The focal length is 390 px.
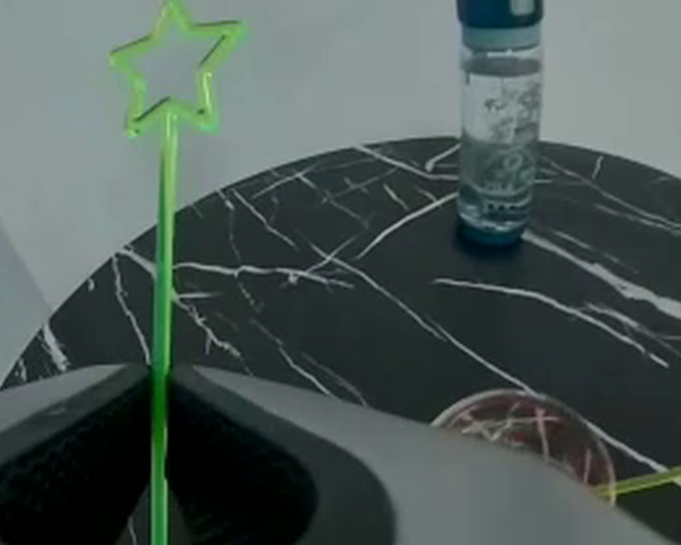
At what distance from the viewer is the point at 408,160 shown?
0.55 metres

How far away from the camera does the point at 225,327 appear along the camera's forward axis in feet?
1.17

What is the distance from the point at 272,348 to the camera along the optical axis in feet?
1.12

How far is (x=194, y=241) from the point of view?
17.79 inches

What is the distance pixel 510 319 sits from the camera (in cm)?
35.3

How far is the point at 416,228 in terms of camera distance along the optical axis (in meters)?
0.45

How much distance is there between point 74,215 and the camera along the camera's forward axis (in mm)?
854

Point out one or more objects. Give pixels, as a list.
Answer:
- green star stick (165, 295)

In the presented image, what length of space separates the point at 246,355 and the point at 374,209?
233 millimetres

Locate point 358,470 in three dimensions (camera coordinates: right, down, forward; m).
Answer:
(0.005, 0.033, 0.069)

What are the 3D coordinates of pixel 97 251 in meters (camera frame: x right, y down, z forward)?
(-0.649, -0.032, 0.943)

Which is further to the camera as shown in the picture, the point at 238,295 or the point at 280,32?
the point at 280,32

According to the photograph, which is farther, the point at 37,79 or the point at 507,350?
the point at 37,79

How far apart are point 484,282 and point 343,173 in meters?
0.24

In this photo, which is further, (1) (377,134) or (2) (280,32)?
(1) (377,134)

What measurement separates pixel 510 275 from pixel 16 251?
1270mm

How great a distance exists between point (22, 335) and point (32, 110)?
31.14 inches

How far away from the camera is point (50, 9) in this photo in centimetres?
48.9
